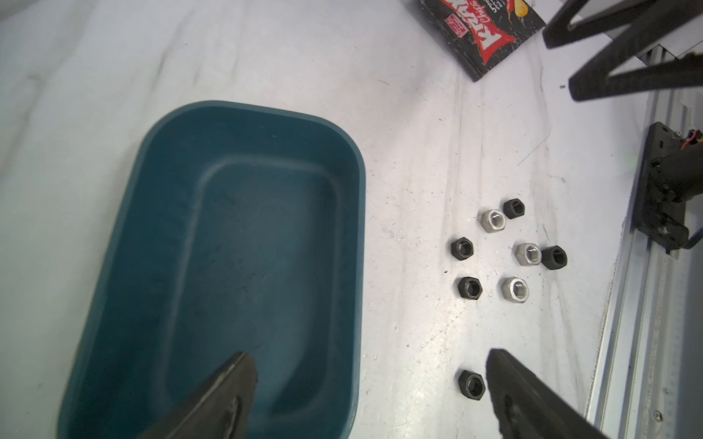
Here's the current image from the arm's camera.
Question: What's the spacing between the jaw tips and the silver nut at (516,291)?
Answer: 24.5 centimeters

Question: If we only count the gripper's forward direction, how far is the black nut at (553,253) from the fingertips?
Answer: 17.4 centimeters

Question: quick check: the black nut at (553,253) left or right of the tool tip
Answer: Right

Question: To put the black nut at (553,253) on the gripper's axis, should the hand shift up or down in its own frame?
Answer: Down

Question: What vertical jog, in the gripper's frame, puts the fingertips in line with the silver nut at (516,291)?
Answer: 10.0 centimeters down

